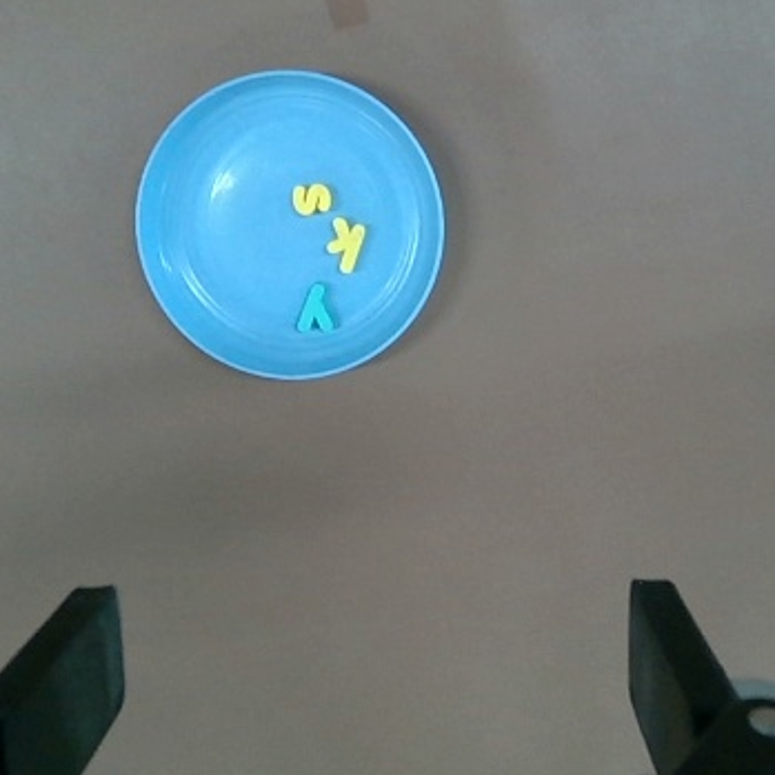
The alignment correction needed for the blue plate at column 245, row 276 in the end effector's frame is 11.6 cm left and 2.4 cm up.
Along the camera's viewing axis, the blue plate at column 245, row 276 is 57.4 cm out.
